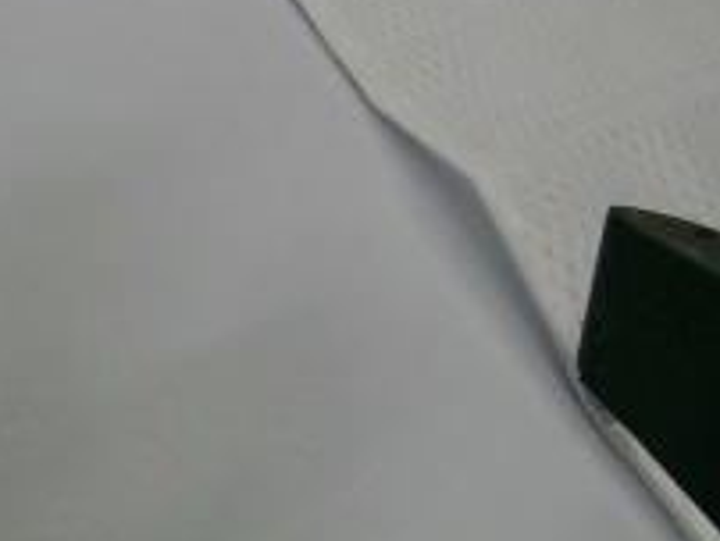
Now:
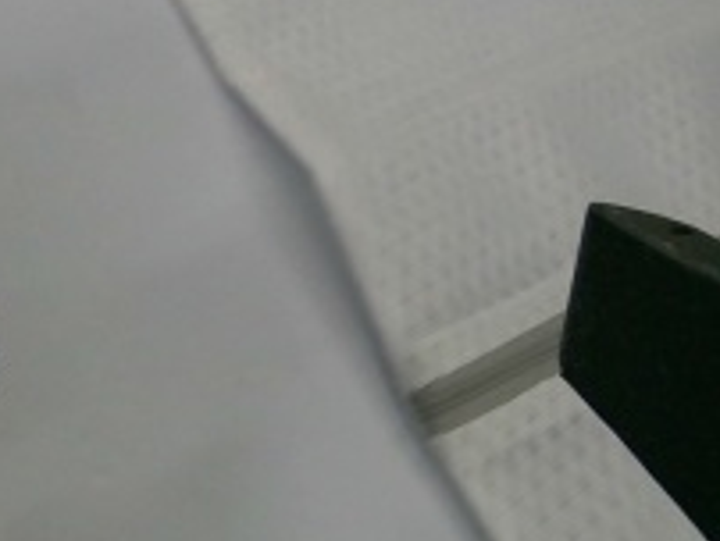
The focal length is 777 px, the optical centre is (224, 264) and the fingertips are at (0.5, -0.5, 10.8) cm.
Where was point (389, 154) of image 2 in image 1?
[540, 168]
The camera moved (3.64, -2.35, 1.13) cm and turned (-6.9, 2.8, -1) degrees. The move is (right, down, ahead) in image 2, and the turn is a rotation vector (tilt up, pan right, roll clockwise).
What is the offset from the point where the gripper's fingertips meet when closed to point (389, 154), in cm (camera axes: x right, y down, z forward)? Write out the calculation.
Match in image 1: (540, 168)
Lens distortion: small
Corrected for the turn = (540, 168) rotated by (6.9, -2.8, 1) degrees = (505, 79)
Parallax in x = 505 - 389 = 116 px
Pixels from centre = 505 - 224 = 281 px
Depth = (focal length * move right - pixels from centre * move ahead) / parallax = (777 * 3.64 - 281 * 1.13) / 116 = (2828.28 - 317.53) / 116 = 2510.75 / 116 = 21.6 cm
Right of the camera = (x - centre x) * depth / focal length = (389 - 224) * 21.6 / 777 = 4.6 cm
Down from the camera = (y - centre y) * depth / focal length = (154 - 264) * 21.6 / 777 = -3.1 cm
From the fingertips = (right, down, depth) - fingertips = (4.6, -3.1, 21.6) - (0.5, -0.5, 10.8) = (4.1, -2.6, 10.8) cm
Between the fingers? no
